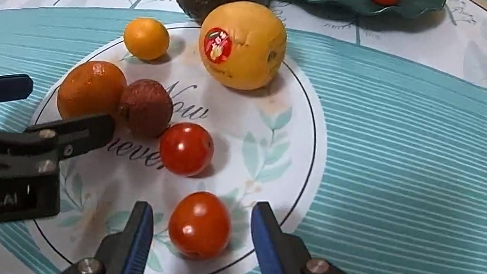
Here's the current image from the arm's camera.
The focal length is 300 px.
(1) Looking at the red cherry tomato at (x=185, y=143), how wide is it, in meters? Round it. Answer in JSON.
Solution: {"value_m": 0.03}
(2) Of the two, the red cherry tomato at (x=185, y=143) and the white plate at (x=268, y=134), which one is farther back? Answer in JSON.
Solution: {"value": "white plate"}
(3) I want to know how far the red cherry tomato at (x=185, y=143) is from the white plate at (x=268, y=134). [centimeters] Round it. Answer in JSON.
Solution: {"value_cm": 5}
